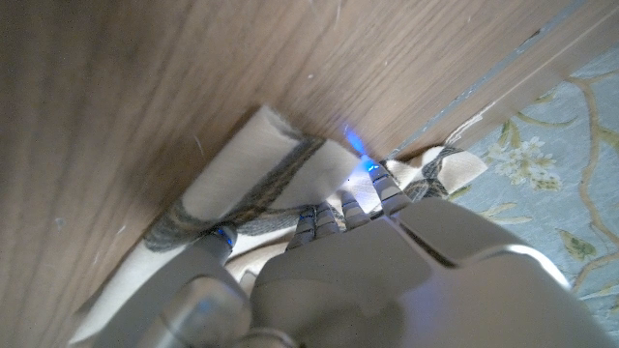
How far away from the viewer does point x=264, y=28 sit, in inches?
Approximately 2.7 inches.
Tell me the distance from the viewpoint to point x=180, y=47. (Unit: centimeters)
Close to 6.2 centimeters.
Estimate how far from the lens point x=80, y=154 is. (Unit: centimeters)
Maybe 7.1 centimeters.
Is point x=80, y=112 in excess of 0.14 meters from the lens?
no
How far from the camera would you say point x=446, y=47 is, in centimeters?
Approximately 12.5 centimeters.
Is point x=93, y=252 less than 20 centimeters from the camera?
yes
